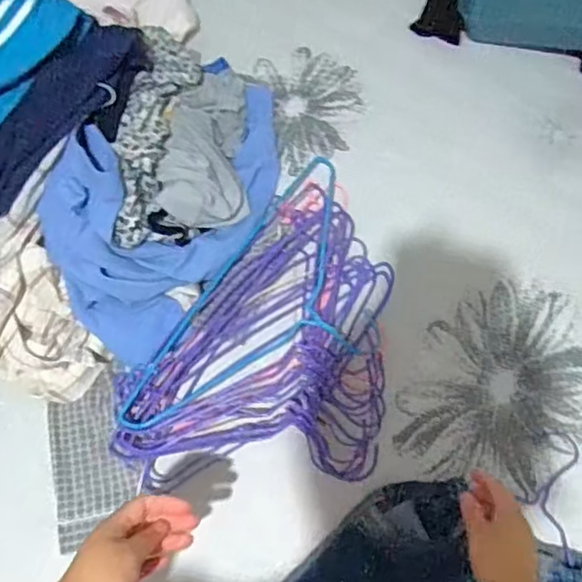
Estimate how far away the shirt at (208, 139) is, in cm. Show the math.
Endpoints: (206, 73), (211, 228)
Physical span ≈ 21.6 cm
Span in pixels = sqrt((211 - 206)^2 + (228 - 73)^2) = 155 px
Focal length ≈ 600 px
Depth = focal length * physical span / span in pixels = 600 * 21.6 / 155 = 83.6 cm
